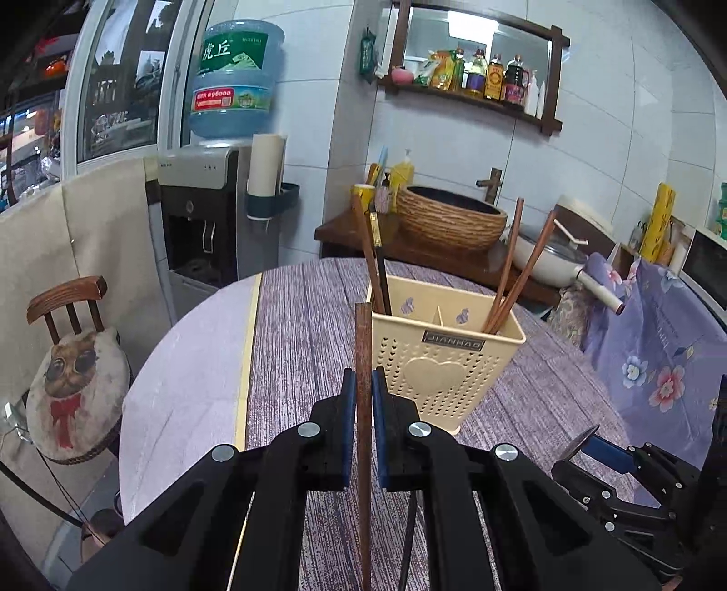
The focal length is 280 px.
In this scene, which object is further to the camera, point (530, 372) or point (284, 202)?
point (284, 202)

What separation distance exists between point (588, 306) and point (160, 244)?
140.1 cm

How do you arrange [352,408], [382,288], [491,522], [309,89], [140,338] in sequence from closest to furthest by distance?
[491,522] < [352,408] < [382,288] < [309,89] < [140,338]

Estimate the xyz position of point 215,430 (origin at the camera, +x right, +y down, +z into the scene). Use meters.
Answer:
(-0.163, 0.137, 0.249)

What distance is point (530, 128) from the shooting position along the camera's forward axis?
821mm

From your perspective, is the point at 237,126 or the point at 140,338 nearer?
the point at 237,126

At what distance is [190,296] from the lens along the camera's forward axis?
81.3cm

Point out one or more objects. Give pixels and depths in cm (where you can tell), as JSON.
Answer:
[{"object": "purple-clothed counter", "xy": [300, 328], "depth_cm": 42.2}, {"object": "woven brown basin", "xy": [452, 216], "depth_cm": 72.2}, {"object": "cream perforated plastic utensil holder", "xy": [443, 364], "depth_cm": 22.9}, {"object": "dark brown wooden chopstick", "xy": [362, 364], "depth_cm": 11.9}, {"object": "blue plastic water jug", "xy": [236, 77]}]

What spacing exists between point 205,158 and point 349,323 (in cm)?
56.7

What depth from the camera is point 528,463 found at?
58mm

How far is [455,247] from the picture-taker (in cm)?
79.3

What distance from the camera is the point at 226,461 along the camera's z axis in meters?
0.062

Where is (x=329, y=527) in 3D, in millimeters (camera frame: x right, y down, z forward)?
(-32, 200, 190)

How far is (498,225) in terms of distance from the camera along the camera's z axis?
752 mm

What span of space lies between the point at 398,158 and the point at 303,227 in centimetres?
52.3

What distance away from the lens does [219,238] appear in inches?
27.26

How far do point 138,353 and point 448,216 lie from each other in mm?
1108

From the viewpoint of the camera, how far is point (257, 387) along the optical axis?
1.028 ft
